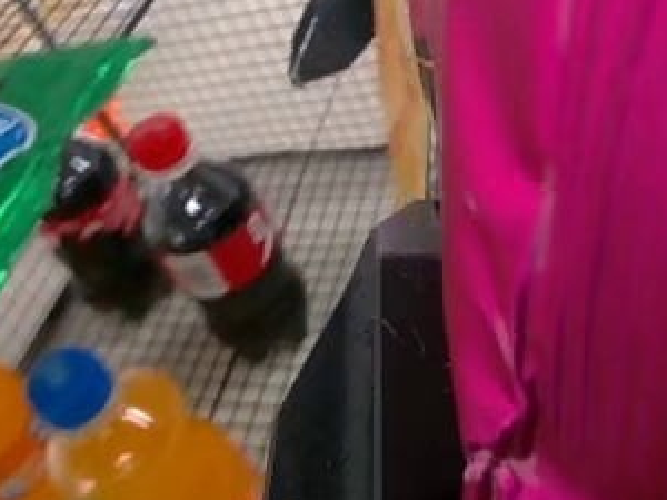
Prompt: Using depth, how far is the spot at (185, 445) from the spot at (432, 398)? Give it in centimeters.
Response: Just about 30 centimeters.

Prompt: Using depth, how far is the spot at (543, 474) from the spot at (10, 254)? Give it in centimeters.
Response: Just about 24 centimeters.

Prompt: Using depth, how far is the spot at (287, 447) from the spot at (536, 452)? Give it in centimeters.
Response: Just about 2 centimeters.

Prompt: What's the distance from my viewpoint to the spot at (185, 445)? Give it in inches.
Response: Around 14 inches.

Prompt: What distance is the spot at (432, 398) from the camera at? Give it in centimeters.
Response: 7 centimeters, roughly.

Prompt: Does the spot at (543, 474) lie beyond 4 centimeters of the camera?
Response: Yep.

